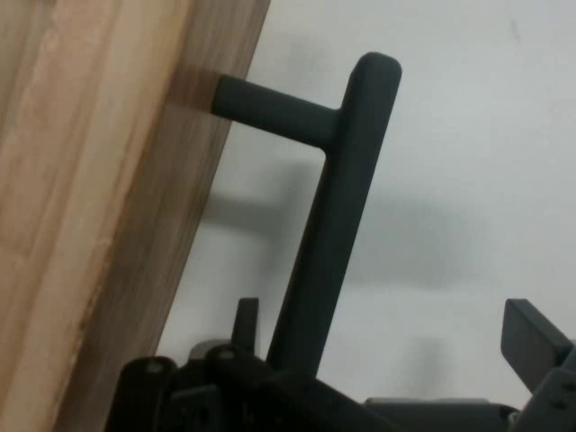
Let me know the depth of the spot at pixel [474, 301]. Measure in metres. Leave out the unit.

0.249

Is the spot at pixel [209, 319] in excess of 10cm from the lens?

Yep.

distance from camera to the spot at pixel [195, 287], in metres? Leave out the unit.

0.248

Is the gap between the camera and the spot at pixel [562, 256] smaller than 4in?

Nope.

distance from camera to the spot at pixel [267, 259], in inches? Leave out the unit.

9.8

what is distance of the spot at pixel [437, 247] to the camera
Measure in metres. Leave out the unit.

0.251

